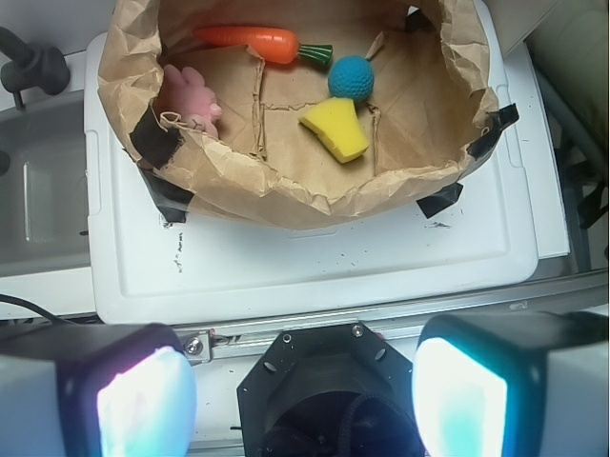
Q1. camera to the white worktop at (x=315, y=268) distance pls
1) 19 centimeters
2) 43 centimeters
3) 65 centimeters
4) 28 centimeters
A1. 4)

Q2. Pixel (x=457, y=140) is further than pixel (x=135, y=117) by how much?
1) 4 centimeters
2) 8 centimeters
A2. 2)

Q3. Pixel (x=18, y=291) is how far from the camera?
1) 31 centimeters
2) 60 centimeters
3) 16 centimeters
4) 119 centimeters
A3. 1)

